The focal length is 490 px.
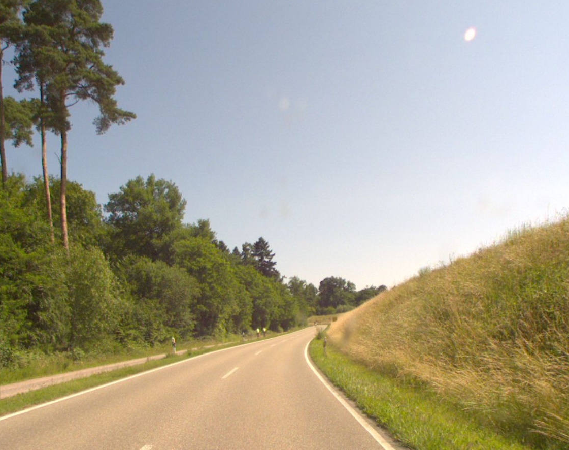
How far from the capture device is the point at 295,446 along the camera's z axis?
5.85 meters

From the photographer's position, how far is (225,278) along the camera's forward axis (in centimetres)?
5865

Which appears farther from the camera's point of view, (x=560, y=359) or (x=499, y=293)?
(x=499, y=293)

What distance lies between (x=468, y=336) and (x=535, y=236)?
620 centimetres

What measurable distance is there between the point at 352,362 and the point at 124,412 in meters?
12.3

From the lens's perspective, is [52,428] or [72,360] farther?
[72,360]

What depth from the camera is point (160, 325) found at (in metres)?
45.8

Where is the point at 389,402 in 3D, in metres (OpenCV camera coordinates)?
(1.81, 3.02, 8.25)

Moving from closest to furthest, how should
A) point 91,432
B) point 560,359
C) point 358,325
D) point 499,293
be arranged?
point 91,432, point 560,359, point 499,293, point 358,325

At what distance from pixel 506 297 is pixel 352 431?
29.6 feet

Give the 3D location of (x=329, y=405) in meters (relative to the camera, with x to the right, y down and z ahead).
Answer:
(0.88, 3.48, 9.30)

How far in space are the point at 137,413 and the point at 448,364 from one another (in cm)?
735

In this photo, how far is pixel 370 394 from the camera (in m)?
9.34

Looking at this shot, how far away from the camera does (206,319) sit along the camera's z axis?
59.6m

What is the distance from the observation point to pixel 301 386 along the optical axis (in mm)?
12119

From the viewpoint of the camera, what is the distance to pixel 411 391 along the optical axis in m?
10.9

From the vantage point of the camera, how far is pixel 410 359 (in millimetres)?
14365

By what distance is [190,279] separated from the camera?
50.0 m

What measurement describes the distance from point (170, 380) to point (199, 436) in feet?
25.0

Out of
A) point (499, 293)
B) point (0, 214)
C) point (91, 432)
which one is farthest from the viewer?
point (0, 214)

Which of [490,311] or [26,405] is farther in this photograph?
[490,311]

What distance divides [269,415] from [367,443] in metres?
2.48

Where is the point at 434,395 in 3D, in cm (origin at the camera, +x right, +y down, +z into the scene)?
(293, 332, 945)
